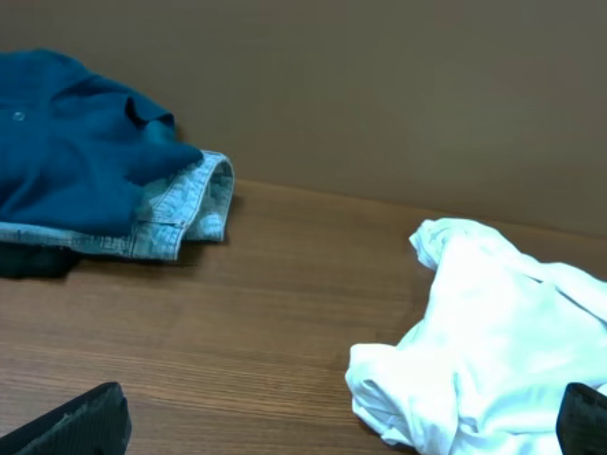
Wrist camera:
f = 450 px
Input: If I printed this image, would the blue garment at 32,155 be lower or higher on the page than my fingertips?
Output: higher
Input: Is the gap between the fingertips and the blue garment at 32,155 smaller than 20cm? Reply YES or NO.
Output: NO
